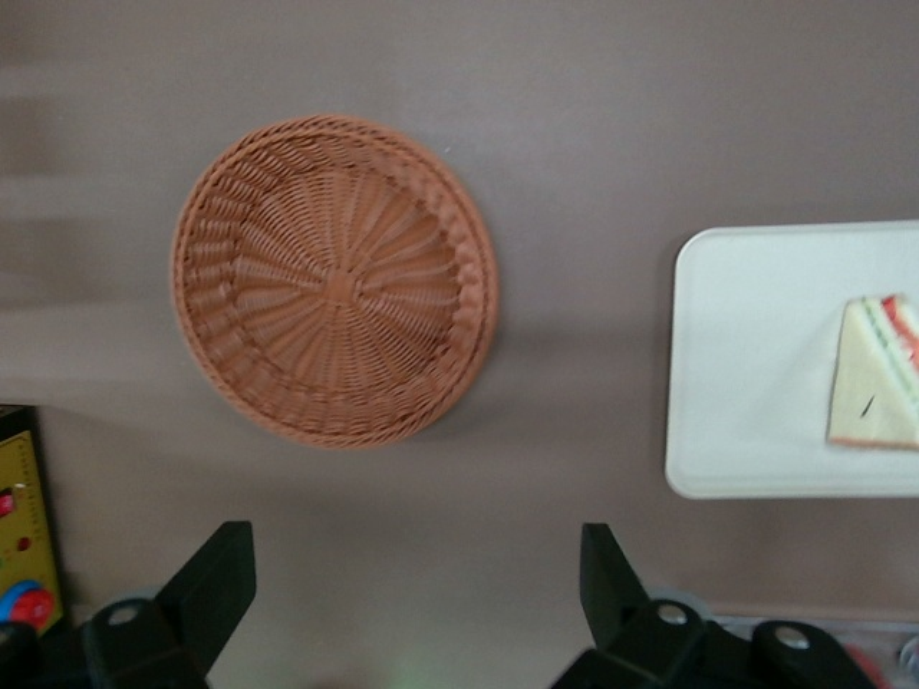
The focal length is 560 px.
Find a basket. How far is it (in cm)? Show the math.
Position in the image: (335, 280)
Opposite edges: (292, 121), (378, 444)
Apparent span = √((378 − 292)² + (444 − 121)²) = 334 px
Real span ≈ 29.1 cm
Distance from the camera = focal length × real span ÷ apparent span = 560 × 29.1 ÷ 334 = 48.8 cm
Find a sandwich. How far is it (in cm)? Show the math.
Position in the image: (873, 375)
Opposite edges: (873, 297), (873, 447)
Apparent span = 447 − 297 = 150 px
Real span ≈ 14.8 cm
Distance from the camera = focal length × real span ÷ apparent span = 560 × 14.8 ÷ 150 = 55.3 cm
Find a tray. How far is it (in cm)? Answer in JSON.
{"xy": [747, 372], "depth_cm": 53.5}
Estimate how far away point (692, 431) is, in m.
0.553
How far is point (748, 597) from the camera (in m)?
0.595
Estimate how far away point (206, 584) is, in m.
0.120
